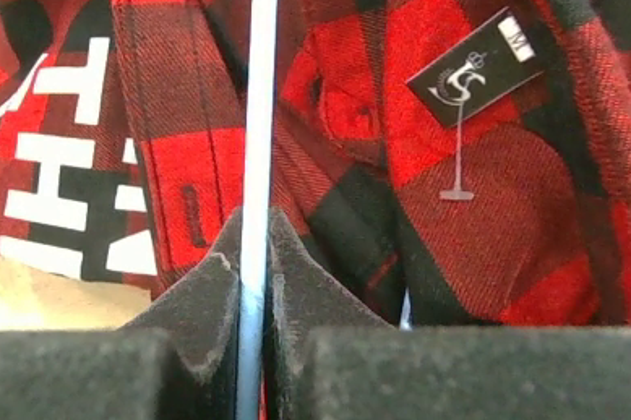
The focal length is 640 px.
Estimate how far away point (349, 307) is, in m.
0.087
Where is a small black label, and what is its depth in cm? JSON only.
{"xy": [495, 62], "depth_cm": 14.7}
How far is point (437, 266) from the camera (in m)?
0.153
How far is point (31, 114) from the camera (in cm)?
21.8
